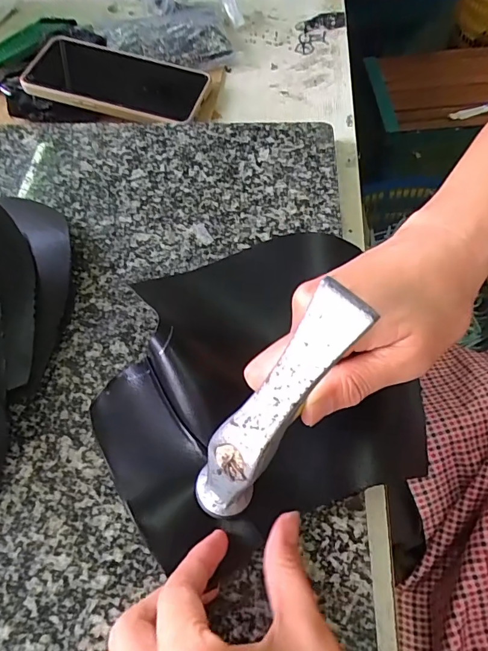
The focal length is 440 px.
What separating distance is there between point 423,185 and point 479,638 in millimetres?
921

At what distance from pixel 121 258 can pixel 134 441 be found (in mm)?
136

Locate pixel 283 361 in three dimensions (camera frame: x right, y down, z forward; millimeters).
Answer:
(14, 13, 159)

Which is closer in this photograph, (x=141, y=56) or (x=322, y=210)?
(x=322, y=210)

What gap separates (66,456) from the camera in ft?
0.820

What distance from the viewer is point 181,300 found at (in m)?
0.263

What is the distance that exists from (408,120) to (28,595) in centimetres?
90.8

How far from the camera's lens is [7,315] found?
272 millimetres

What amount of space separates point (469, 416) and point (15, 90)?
51.2 centimetres

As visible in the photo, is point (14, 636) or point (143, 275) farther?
point (143, 275)

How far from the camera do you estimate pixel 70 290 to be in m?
0.303

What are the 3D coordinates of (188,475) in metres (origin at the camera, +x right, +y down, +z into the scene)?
(-0.030, 0.081, 0.235)

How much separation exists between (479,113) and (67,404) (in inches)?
35.78

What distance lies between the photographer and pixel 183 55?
16.99 inches

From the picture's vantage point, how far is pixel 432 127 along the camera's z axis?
82.2 cm

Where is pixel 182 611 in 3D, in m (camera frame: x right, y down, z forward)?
(-0.023, 0.108, 0.165)

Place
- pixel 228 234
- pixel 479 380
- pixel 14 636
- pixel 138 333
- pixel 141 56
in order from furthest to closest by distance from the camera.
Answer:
pixel 141 56 → pixel 479 380 → pixel 228 234 → pixel 138 333 → pixel 14 636

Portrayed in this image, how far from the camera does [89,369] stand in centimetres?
27.5

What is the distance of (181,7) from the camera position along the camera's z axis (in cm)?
46.7

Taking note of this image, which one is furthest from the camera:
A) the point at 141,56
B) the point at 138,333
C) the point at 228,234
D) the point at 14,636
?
the point at 141,56

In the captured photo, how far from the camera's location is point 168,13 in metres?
0.461

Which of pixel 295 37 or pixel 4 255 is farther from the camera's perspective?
pixel 295 37

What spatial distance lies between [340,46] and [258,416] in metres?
0.446
